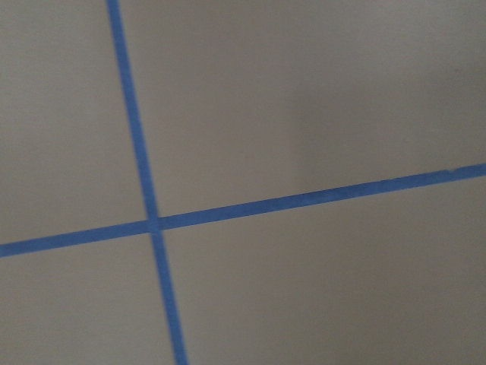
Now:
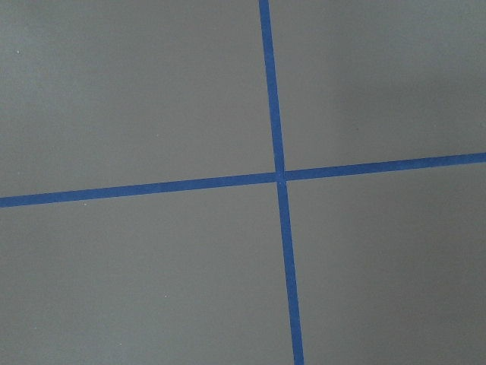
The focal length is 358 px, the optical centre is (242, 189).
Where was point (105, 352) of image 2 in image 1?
out of view
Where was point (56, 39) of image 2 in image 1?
out of view
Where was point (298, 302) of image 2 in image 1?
out of view
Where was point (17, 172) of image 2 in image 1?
out of view
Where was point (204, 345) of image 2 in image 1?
out of view
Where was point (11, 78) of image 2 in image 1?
out of view
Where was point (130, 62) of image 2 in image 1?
out of view
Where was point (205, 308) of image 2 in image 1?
out of view
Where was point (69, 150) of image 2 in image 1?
out of view
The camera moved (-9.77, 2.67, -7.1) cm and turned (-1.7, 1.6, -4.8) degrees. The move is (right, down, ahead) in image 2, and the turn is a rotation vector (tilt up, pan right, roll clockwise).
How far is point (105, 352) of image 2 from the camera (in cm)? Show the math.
Match in image 1: out of view, so can't triangulate
Depth ≈ 36.6 cm
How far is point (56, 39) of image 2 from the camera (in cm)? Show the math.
Match in image 1: out of view, so can't triangulate
Depth ≈ 37.9 cm
